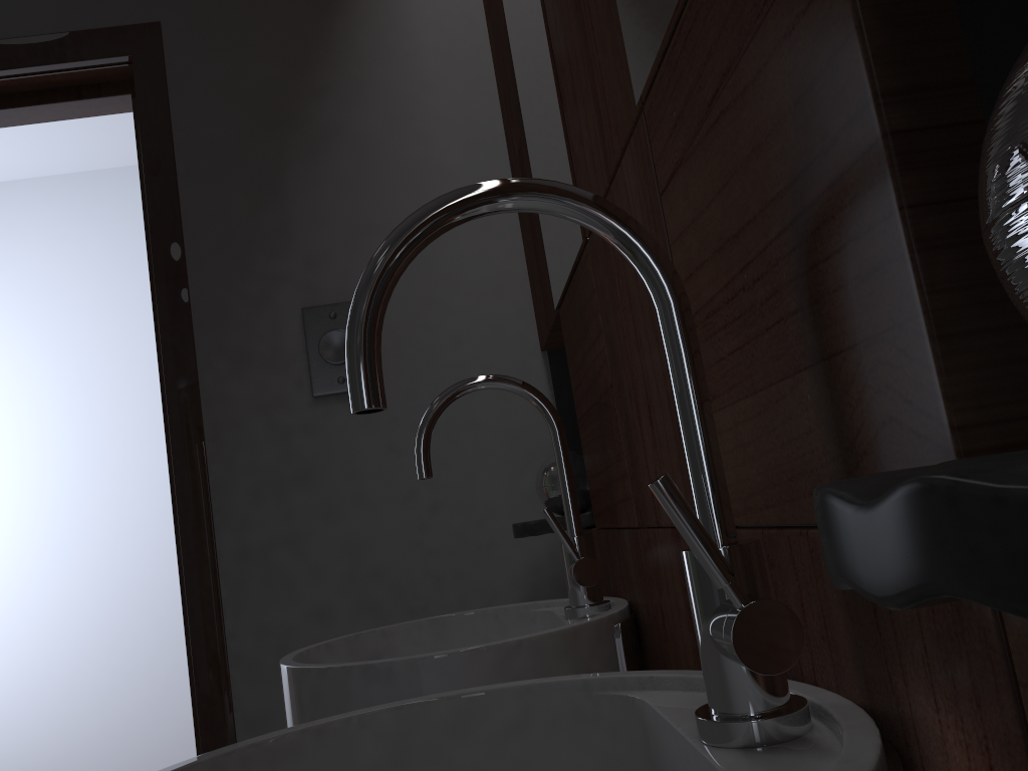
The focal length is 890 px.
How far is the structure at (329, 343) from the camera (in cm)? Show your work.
Edge pixels: (325, 304), (336, 394)
Physical span ≈ 16.0 cm
Span in pixels = √((336 - 325)² + (394 - 304)²) = 91 px
Distance = focal length · physical span / span in pixels = 890 · 16.0 / 91 = 156.5 cm
